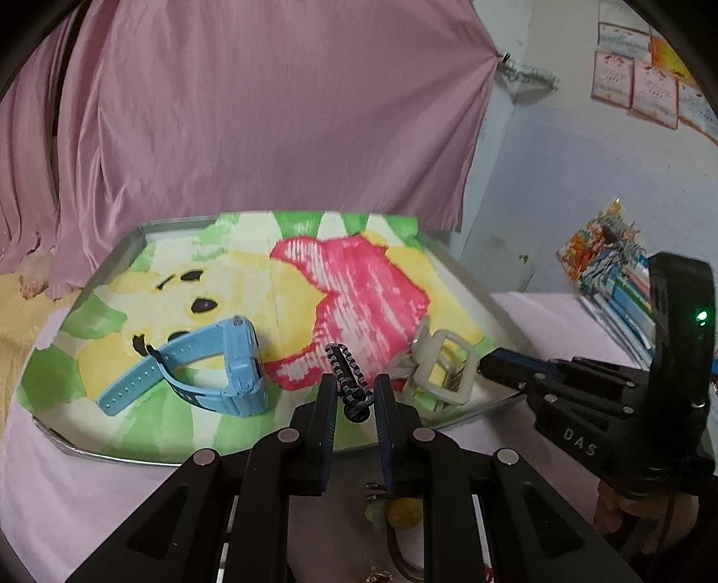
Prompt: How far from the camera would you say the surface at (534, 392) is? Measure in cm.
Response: That's 12.3 centimetres.

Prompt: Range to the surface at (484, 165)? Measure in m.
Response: 1.066 metres or so.

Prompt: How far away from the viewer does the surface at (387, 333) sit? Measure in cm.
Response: It's roughly 22.0 centimetres from the lens.

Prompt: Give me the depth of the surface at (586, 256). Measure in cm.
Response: 72.2 centimetres or so.

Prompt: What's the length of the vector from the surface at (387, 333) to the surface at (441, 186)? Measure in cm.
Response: Around 98.5 centimetres.

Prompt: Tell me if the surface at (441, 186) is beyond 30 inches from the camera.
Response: Yes

